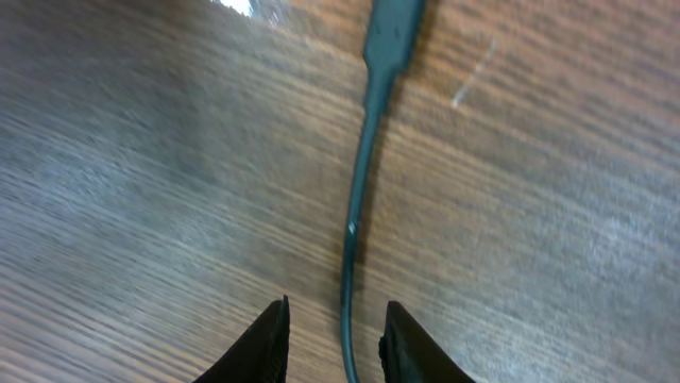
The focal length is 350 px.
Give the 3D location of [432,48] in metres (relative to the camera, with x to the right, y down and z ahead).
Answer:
(0.024, -0.036, 0.086)

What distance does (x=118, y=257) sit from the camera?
0.121 meters

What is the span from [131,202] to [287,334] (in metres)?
0.067

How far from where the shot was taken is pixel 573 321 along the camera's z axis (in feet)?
0.346

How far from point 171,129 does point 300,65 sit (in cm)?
4.4

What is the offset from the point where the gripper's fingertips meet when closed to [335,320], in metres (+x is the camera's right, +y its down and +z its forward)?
(0.000, 0.009, 0.022)

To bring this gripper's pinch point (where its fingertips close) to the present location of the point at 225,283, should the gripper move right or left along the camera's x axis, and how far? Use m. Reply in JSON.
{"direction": "left", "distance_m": 0.038}

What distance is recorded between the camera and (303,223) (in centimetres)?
10.7

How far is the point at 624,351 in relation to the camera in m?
0.106

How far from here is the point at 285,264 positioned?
11.2cm

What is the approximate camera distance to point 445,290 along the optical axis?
0.353ft

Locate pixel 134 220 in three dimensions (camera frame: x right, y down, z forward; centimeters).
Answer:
(-6.8, 1.0, 11.5)

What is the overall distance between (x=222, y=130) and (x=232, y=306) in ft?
0.203

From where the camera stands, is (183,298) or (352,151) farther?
(183,298)

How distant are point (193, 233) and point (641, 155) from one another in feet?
0.427

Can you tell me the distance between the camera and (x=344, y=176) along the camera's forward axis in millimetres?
100

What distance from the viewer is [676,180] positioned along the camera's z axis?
0.291 feet

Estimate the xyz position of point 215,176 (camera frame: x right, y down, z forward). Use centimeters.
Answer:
(-3.7, -0.4, 10.6)

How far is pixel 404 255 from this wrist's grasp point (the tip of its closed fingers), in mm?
28

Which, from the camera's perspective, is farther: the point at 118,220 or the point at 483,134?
the point at 118,220

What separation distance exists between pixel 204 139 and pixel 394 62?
0.193 ft

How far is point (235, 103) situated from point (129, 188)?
0.047 m

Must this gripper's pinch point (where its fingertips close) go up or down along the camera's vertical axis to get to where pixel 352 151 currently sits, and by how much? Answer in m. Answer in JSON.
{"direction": "up", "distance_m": 0.046}

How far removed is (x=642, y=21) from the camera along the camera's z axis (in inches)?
3.11

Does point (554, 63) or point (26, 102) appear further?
point (26, 102)
